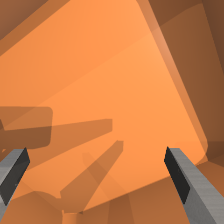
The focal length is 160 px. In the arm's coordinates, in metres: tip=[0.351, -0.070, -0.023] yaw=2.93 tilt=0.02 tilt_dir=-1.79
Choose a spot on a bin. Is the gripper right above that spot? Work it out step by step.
Bin: pixel (105, 104)
Spot straight below the gripper: (99, 115)
Error right in the image ~ 0.006 m
Error up in the image ~ 0.011 m
Image right, in the arm's axes = (cos(yaw), sin(yaw)) = (cos(2.93), sin(2.93)) = (-0.978, 0.210)
Image up, in the arm's axes = (-sin(yaw), cos(yaw)) = (-0.210, -0.978)
Move = error right * image right + error up * image up = 0.006 * (-0.978, 0.210) + 0.011 * (-0.210, -0.978) = (-0.008, -0.009) m
Target = tip + move = (0.351, -0.070) + (-0.008, -0.009) = (0.343, -0.079) m
Length of the move = sqrt((-0.008)**2 + (-0.009)**2) = 0.012 m
Lined up (within 0.02 m)? 0.012 < 0.02, so yes
